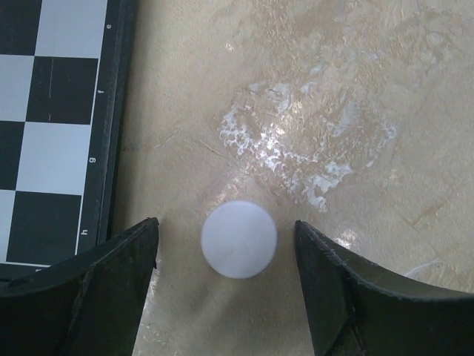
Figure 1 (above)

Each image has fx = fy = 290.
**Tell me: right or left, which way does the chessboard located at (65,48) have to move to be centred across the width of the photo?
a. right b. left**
a.

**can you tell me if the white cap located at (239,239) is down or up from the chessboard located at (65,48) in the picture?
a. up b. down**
b.

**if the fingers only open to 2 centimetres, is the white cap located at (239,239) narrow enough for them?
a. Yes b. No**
b.

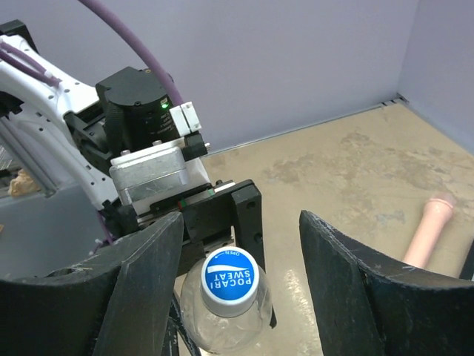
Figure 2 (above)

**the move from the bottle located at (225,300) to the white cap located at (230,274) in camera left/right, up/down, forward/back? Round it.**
right by 0 centimetres / up by 1 centimetre / forward by 1 centimetre

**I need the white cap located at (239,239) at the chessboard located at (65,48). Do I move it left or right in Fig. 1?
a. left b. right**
a.

